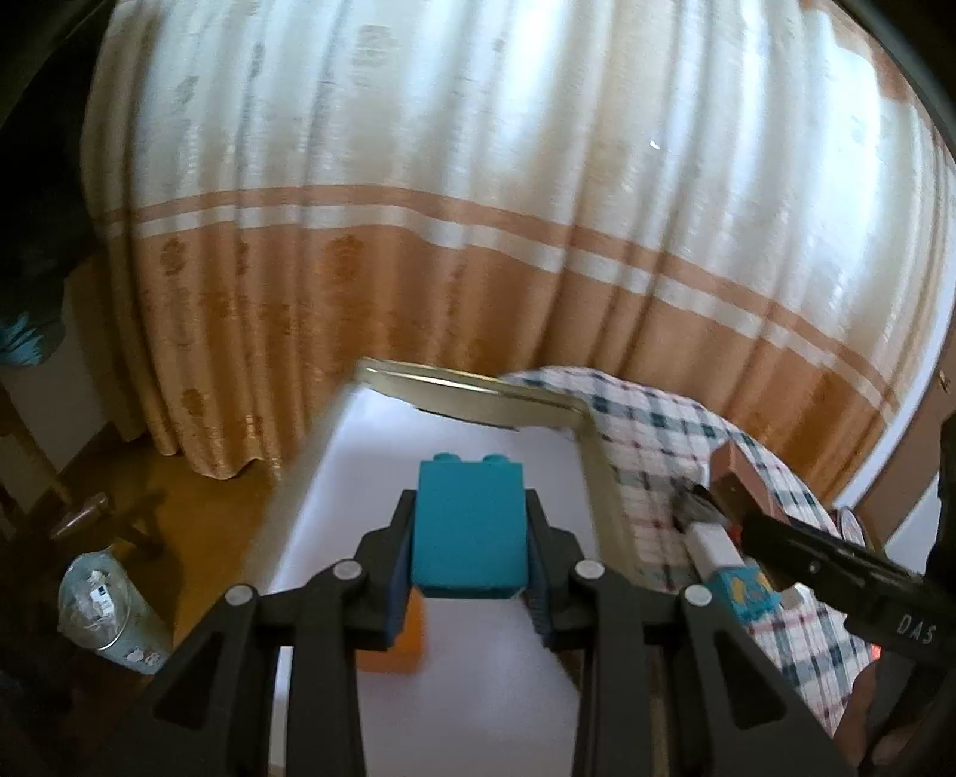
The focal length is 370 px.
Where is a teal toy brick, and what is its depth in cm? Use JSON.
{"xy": [469, 526], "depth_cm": 9.5}
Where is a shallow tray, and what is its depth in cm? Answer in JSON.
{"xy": [335, 455], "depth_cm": 24.8}
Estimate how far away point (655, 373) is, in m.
0.486
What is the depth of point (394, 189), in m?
0.478
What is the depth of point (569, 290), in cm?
47.3
